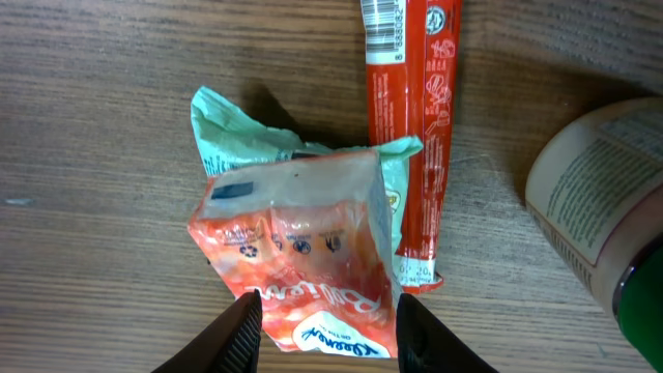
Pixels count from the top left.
Query: How far left or right of the fingertips is the red snack packet near column 412, row 26?
Result: right by 27 millimeters
Query: Distance the end effector must still advance to come level with the red snack packet near column 412, row 26?
Result: 46 millimeters
